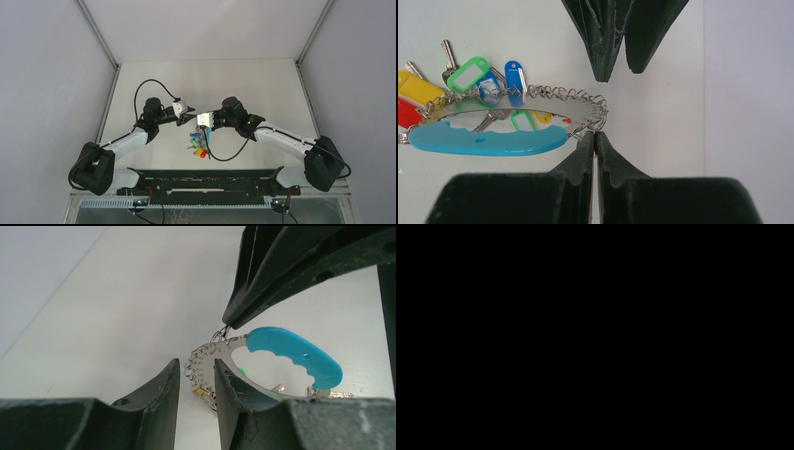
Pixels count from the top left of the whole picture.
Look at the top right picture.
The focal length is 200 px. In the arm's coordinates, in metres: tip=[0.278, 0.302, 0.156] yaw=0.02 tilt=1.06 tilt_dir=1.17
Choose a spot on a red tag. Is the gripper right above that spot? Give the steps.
Red tag: pixel (405, 114)
Where the gripper would land: (532, 127)
Gap right in the picture ≈ -0.124 m
Gap up in the picture ≈ 0.016 m
Picture right, in the arm's axes = (cos(yaw), sin(yaw)) = (cos(0.02), sin(0.02)) = (1.000, 0.020)
Picture up, in the arm's axes = (-sin(yaw), cos(yaw)) = (-0.020, 1.000)
Move = gap right × picture right + gap up × picture up = -0.124 × (1.000, 0.020) + 0.016 × (-0.020, 1.000) = (-0.124, 0.014) m
Goal = tip + move = (0.278, 0.302) + (-0.124, 0.014) = (0.154, 0.316) m
Distance to move = √((-0.124)² + 0.014²) = 0.125 m
Lined up (within 0.02 m)? 0.125 ≥ 0.02, so no
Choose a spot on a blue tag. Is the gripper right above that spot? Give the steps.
Blue tag: pixel (512, 79)
Where the gripper would land: (532, 127)
Gap right in the picture ≈ -0.024 m
Gap up in the picture ≈ 0.062 m
Picture right, in the arm's axes = (cos(yaw), sin(yaw)) = (cos(0.02), sin(0.02)) = (1.000, 0.020)
Picture up, in the arm's axes = (-sin(yaw), cos(yaw)) = (-0.020, 1.000)
Move = gap right × picture right + gap up × picture up = -0.024 × (1.000, 0.020) + 0.062 × (-0.020, 1.000) = (-0.025, 0.062) m
Goal = tip + move = (0.278, 0.302) + (-0.025, 0.062) = (0.253, 0.364) m
Distance to move = √((-0.025)² + 0.062²) = 0.067 m
Lined up (within 0.02 m)? 0.067 ≥ 0.02, so no
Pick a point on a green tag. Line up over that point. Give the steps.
Green tag: pixel (468, 75)
Where the gripper would land: (532, 127)
Gap right in the picture ≈ -0.073 m
Gap up in the picture ≈ 0.061 m
Picture right, in the arm's axes = (cos(yaw), sin(yaw)) = (cos(0.02), sin(0.02)) = (1.000, 0.020)
Picture up, in the arm's axes = (-sin(yaw), cos(yaw)) = (-0.020, 1.000)
Move = gap right × picture right + gap up × picture up = -0.073 × (1.000, 0.020) + 0.061 × (-0.020, 1.000) = (-0.074, 0.060) m
Goal = tip + move = (0.278, 0.302) + (-0.074, 0.060) = (0.204, 0.362) m
Distance to move = √((-0.074)² + 0.060²) = 0.095 m
Lined up before moving (within 0.02 m)? 0.095 ≥ 0.02, so no
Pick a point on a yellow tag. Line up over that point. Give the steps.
Yellow tag: pixel (414, 88)
Where the gripper would land: (532, 127)
Gap right in the picture ≈ -0.117 m
Gap up in the picture ≈ 0.042 m
Picture right, in the arm's axes = (cos(yaw), sin(yaw)) = (cos(0.02), sin(0.02)) = (1.000, 0.020)
Picture up, in the arm's axes = (-sin(yaw), cos(yaw)) = (-0.020, 1.000)
Move = gap right × picture right + gap up × picture up = -0.117 × (1.000, 0.020) + 0.042 × (-0.020, 1.000) = (-0.118, 0.040) m
Goal = tip + move = (0.278, 0.302) + (-0.118, 0.040) = (0.160, 0.342) m
Distance to move = √((-0.118)² + 0.040²) = 0.125 m
Lined up before moving (within 0.02 m)? 0.125 ≥ 0.02, so no
